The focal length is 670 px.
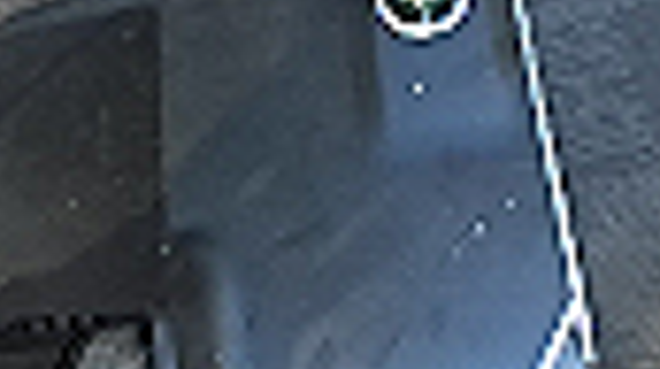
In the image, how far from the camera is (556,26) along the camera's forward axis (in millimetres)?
718

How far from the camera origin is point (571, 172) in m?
0.699

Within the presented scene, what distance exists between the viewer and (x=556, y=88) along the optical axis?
2.328 feet

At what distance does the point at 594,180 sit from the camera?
704 millimetres

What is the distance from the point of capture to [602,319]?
69.4 centimetres

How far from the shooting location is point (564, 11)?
2.355 ft

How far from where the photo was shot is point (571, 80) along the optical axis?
713mm

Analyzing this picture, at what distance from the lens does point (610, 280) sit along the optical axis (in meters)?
0.697
